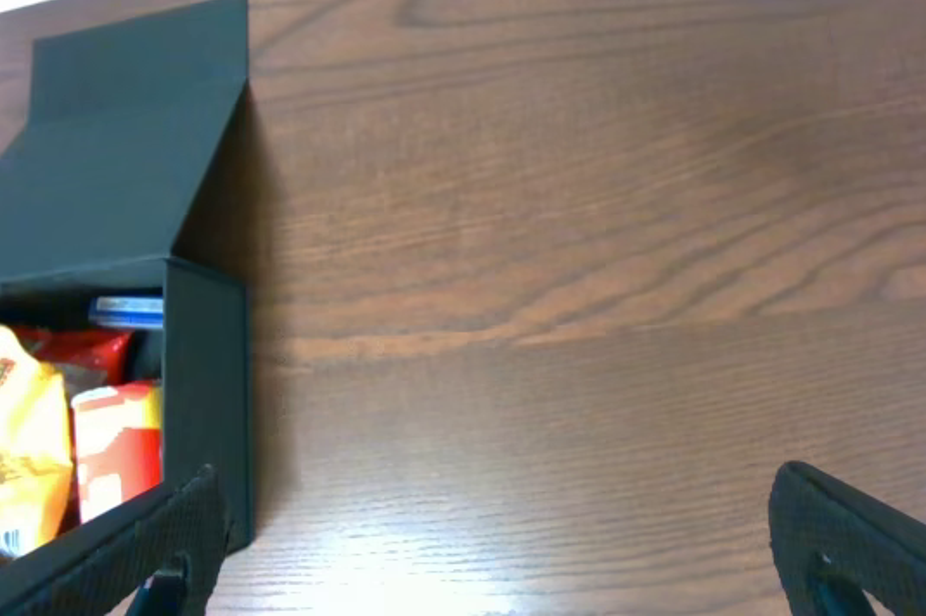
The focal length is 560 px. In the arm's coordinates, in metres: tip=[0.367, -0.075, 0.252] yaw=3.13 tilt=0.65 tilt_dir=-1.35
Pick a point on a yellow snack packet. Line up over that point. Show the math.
Yellow snack packet: pixel (4, 405)
Going straight down, the gripper lands at: (563, 442)
Offset right in the picture ≈ -0.325 m
Offset up in the picture ≈ 0.018 m
Picture right, in the arm's axes = (cos(yaw), sin(yaw)) = (cos(3.13), sin(3.13)) = (-1.000, 0.012)
Picture up, in the arm's axes = (-sin(yaw), cos(yaw)) = (-0.012, -1.000)
Move = offset right × picture right + offset up × picture up = -0.325 × (-1.000, 0.012) + 0.018 × (-0.012, -1.000) = (0.325, -0.022) m
Target = tip + move = (0.367, -0.075) + (0.325, -0.022) = (0.692, -0.097) m
Distance to move = √(0.325² + (-0.022)²) = 0.326 m
Lined up before moving (within 0.02 m)? 0.326 ≥ 0.02, so no
